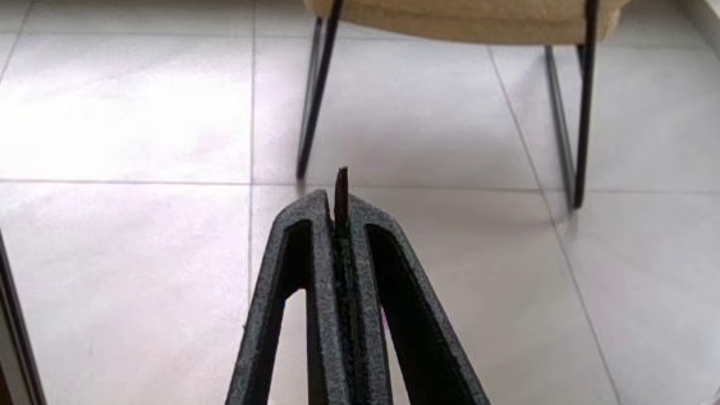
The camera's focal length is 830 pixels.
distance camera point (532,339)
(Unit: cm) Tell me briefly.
From where the picture was taken, point (532,339) is about 149.3 centimetres away.
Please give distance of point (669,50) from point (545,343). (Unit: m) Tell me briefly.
The actual distance between point (669,50) and point (545,343) is close to 1.181 metres.
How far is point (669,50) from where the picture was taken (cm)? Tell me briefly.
Point (669,50) lies at roughly 234.9 centimetres from the camera.
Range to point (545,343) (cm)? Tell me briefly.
The range from the camera to point (545,343) is 149.1 centimetres.
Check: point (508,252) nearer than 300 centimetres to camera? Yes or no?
yes
